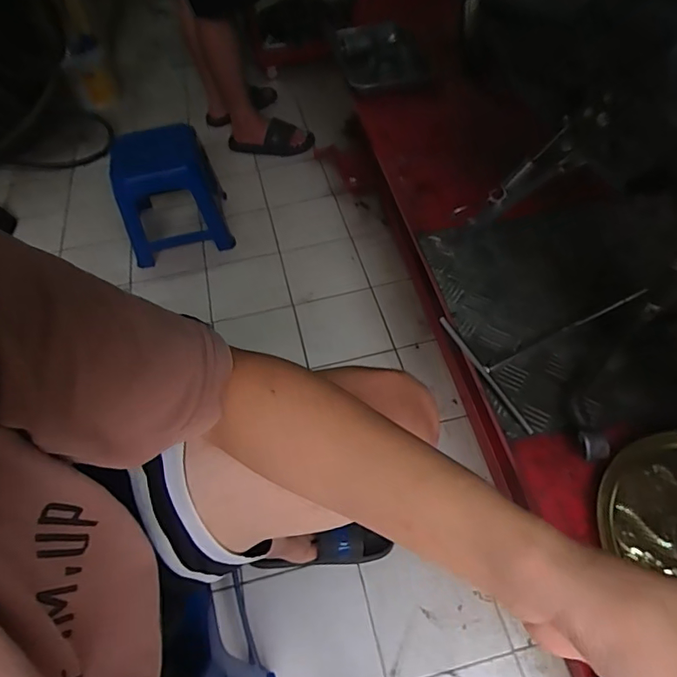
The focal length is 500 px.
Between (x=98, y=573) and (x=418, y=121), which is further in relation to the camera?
(x=418, y=121)

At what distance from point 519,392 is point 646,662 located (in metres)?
0.501

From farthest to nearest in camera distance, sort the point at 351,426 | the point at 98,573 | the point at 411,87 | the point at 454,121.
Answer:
the point at 411,87
the point at 454,121
the point at 98,573
the point at 351,426

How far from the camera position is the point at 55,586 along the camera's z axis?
1.020ft

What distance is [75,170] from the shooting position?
1.770 m

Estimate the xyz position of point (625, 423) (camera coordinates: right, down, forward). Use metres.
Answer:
(0.366, 0.108, 0.637)

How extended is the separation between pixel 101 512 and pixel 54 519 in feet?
0.118

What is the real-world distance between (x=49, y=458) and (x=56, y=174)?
1.855 meters

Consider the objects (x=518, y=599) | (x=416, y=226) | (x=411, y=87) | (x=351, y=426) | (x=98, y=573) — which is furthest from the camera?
(x=411, y=87)

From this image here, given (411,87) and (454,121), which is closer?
(454,121)

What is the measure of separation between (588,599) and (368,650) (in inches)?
27.49

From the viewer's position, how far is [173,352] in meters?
0.299

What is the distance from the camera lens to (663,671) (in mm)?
181

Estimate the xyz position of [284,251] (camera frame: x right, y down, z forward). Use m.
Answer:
(-0.144, -0.234, 1.345)

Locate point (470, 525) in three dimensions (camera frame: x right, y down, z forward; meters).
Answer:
(0.062, 0.088, 0.234)

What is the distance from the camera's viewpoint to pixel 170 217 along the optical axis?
1.527 meters

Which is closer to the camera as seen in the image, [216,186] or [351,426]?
[351,426]

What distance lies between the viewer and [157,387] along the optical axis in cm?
28.9

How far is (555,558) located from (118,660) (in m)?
0.314

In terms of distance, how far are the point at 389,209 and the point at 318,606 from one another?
996 millimetres

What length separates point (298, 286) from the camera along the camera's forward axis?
4.178ft

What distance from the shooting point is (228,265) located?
134.9 cm

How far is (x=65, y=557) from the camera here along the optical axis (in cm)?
32.3
